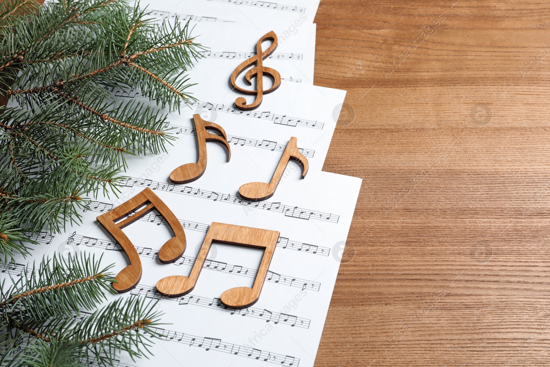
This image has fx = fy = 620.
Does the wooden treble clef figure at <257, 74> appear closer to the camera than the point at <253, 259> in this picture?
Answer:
No.
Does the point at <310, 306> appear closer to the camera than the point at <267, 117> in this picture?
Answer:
Yes.
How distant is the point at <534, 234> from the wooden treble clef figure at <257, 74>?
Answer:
24.6 centimetres.
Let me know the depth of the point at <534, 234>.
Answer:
43.2 centimetres.
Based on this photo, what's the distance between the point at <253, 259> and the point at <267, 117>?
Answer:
12.3 centimetres.
